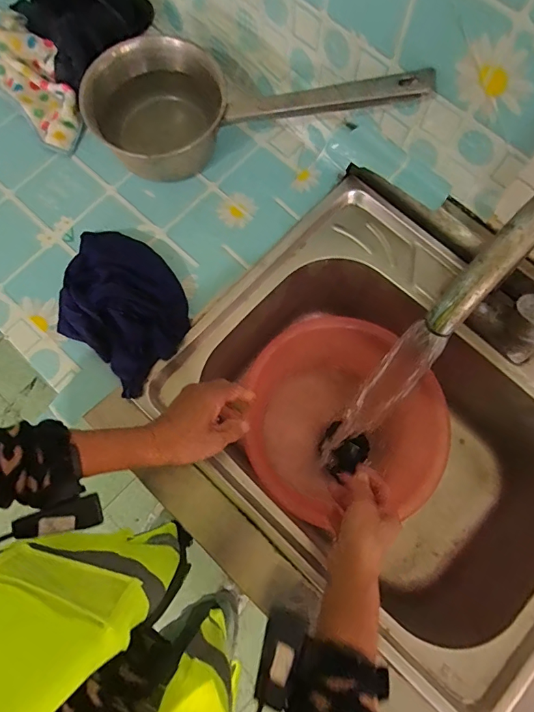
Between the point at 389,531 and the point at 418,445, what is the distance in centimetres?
20.7

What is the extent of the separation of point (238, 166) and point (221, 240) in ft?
0.440

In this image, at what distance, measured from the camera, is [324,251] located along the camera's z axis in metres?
0.591

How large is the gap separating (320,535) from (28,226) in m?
0.558

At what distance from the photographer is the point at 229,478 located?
51.2cm

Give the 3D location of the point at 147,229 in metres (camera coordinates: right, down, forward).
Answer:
(-0.160, -0.170, 0.588)

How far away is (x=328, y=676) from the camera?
13.47 inches

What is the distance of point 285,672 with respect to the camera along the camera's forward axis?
1.153 ft

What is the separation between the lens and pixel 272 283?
0.574m

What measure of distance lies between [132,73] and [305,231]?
1.001 ft

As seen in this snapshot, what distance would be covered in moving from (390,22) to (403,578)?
0.694 metres

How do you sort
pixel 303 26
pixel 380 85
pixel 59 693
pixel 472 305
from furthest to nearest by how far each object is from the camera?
pixel 303 26
pixel 380 85
pixel 472 305
pixel 59 693

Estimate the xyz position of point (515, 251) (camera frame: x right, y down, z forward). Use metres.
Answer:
(0.163, -0.068, 0.286)

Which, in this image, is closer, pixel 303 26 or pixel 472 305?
pixel 472 305

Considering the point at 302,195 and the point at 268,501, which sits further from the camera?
the point at 302,195

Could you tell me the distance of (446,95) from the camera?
17.72 inches

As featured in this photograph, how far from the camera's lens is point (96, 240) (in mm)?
553

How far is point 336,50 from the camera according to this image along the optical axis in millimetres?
514

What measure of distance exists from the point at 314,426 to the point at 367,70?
0.487m

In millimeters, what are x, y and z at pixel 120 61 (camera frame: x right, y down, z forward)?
(-187, -375, 557)

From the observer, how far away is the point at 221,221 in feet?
1.939

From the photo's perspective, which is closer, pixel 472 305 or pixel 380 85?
pixel 472 305

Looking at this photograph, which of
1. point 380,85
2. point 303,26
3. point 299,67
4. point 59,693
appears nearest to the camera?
point 59,693
